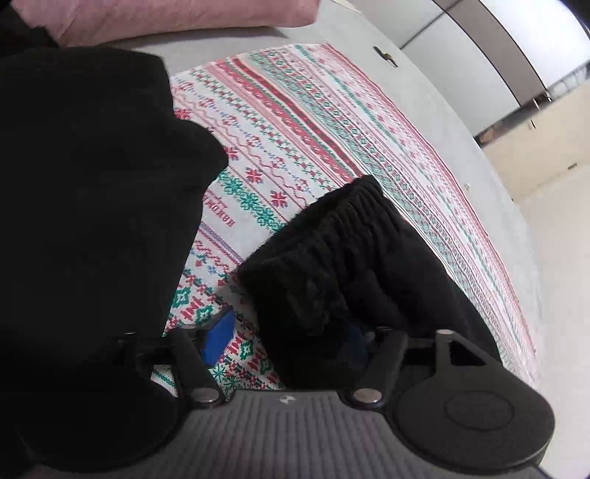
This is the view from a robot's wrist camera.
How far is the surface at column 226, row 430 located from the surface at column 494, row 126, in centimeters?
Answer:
230.6 centimeters
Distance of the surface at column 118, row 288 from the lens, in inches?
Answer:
4.9 inches
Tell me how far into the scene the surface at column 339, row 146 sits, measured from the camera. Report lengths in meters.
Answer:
0.302 meters
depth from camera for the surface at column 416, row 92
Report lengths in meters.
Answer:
0.682 meters
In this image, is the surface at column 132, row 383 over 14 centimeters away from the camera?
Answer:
no
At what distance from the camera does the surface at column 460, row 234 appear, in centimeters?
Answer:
42.1 centimeters
